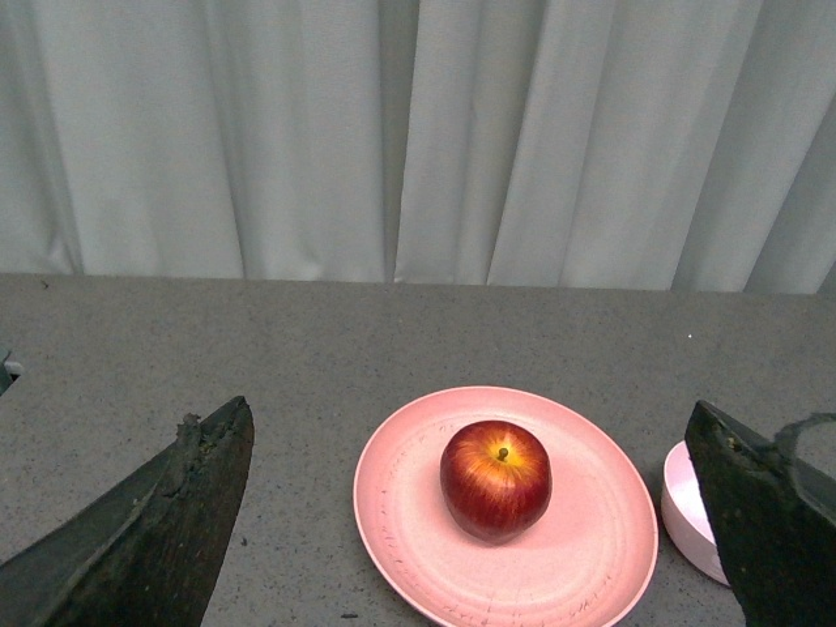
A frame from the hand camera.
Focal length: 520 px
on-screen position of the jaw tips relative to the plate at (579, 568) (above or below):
Above
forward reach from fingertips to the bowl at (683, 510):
19.8 cm
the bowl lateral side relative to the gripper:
Right
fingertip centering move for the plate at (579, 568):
10.5 cm right, 26.9 cm down
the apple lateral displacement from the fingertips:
4.3 cm right
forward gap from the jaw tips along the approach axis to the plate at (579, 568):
15.1 cm
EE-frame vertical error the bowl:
26.5 cm down
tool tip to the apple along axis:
18.2 cm
